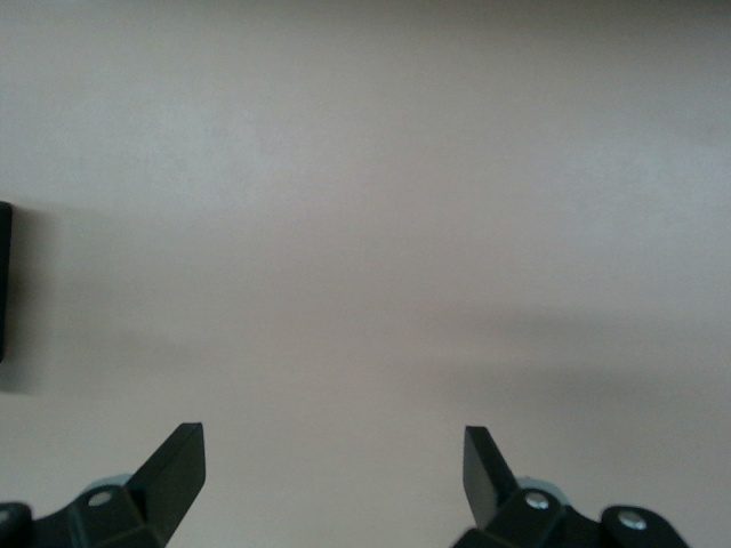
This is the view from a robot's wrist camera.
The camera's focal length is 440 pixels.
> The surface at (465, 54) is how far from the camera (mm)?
about 515 mm
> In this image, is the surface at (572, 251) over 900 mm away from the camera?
no
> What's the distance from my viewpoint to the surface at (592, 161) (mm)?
about 524 mm
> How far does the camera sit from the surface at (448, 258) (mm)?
about 545 mm
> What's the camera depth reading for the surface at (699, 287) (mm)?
about 536 mm
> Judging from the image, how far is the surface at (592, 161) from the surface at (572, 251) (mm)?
about 109 mm
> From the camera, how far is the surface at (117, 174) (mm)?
about 549 mm
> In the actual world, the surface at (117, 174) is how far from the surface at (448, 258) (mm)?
about 426 mm
